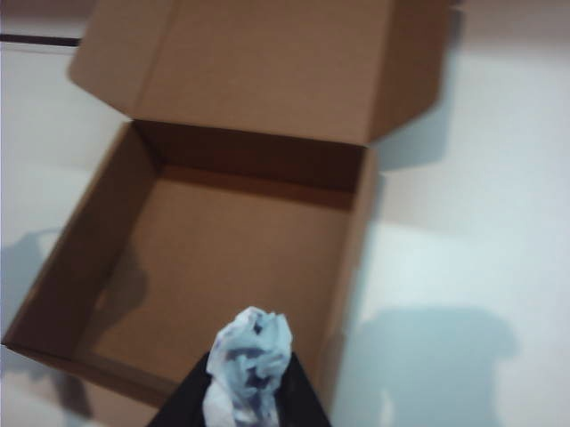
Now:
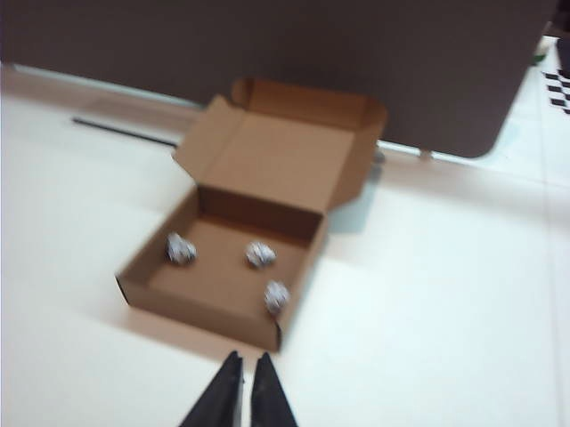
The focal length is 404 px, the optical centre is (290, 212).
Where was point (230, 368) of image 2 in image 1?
on the gripper
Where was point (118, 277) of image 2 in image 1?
[4, 344]
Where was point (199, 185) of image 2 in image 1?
[133, 121]
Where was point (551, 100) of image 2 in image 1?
out of view
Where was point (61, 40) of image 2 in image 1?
out of view
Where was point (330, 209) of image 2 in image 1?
[377, 137]
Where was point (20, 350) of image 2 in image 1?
out of view
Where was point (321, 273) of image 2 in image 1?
[374, 254]
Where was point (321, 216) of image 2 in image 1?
[362, 149]
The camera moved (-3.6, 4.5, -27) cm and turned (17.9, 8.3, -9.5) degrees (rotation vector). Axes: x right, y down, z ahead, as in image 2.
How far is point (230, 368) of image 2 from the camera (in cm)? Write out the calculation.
Same point in image 1: it moves with the camera, so can't triangulate
Estimated depth ≈ 8.8 cm
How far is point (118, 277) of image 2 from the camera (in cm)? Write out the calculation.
Same point in image 1: (4, 344)
Lens distortion: small
Without the rotation = (4, 344) rotated by (-17.9, -8.3, 9.5) degrees = (-193, 463)
Parallax in x = -193 − 118 = -311 px
Pixels from centre = -193 − 290 = -483 px
Depth = (focal length × move right − pixels from centre × move ahead) ÷ parallax = (404 × (-3.6) − (-483) × (-27)) ÷ (-311) = (-1454.4 − 13041) ÷ (-311) = -14495.4 ÷ (-311) = 46.6 cm
